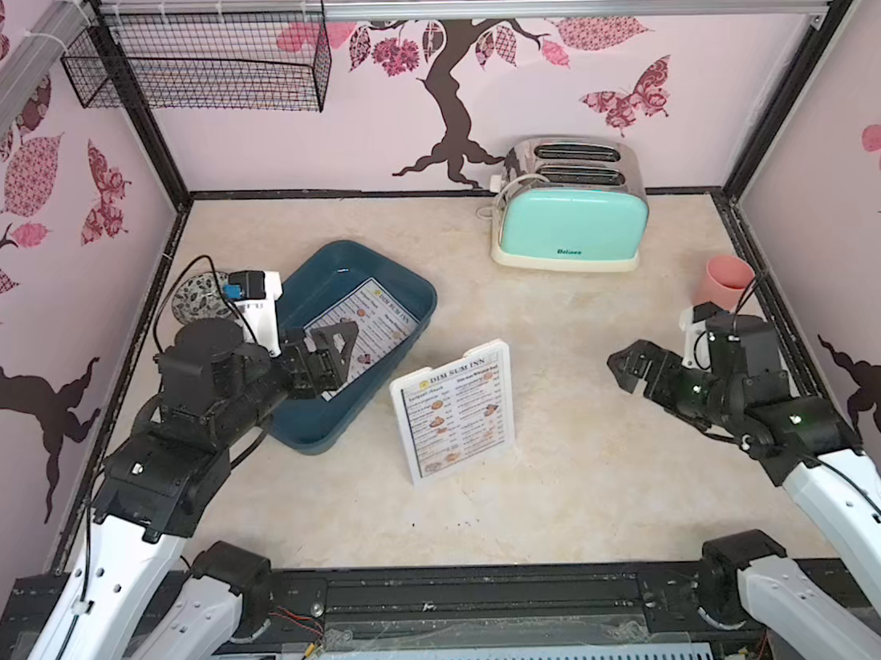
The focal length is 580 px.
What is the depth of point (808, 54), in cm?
100.7
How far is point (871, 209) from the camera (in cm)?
88.8
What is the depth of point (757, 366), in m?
0.590
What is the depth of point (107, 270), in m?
1.010
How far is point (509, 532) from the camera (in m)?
0.820
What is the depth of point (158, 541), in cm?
44.4
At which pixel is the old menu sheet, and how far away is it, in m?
(455, 415), 0.803 m
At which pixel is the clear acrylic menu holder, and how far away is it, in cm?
(460, 414), 80.3 cm
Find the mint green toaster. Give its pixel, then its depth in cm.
(566, 202), 99.4 cm
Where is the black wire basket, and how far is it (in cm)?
(266, 46), 96.4 cm
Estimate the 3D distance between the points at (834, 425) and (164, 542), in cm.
58.8
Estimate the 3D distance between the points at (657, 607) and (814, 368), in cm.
53.7
